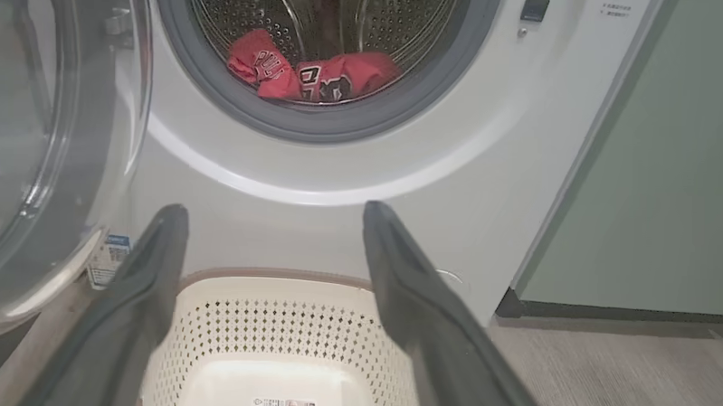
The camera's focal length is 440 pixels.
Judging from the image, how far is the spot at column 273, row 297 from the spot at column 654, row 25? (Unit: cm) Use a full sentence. The actual distance between the spot at column 273, row 297 and the spot at column 654, row 25 is close to 53.7 centimeters.
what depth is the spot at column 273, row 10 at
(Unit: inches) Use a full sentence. From the viewpoint of this photo, the spot at column 273, row 10 is 21.0 inches away.
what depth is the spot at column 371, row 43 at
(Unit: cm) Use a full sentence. Seen from the camera, the spot at column 371, row 43 lies at a depth of 55.6 centimeters.
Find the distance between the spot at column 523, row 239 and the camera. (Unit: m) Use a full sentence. Measured from the camera, the spot at column 523, row 239 is 0.635 meters away.
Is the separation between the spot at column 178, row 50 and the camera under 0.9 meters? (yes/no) yes
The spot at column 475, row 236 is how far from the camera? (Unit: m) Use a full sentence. The depth of the spot at column 475, row 236 is 0.625 meters.
